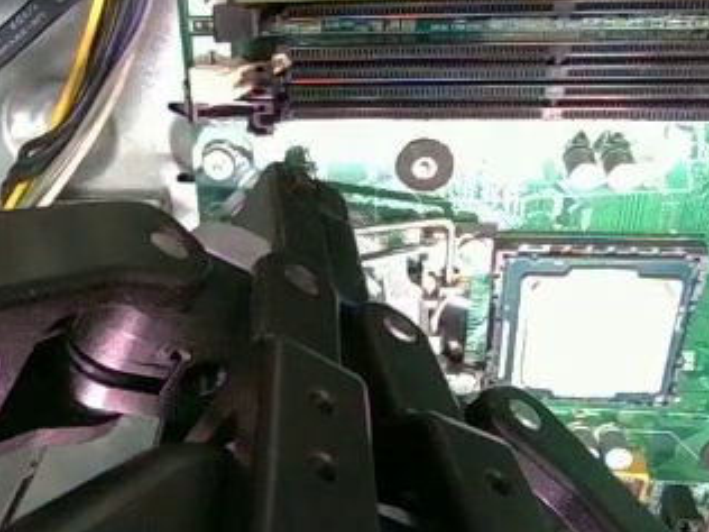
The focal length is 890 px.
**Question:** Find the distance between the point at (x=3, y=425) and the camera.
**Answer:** about 9.8 cm

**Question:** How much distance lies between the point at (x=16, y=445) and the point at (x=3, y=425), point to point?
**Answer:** about 0.3 cm

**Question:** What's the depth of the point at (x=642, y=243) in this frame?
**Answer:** about 19.7 cm

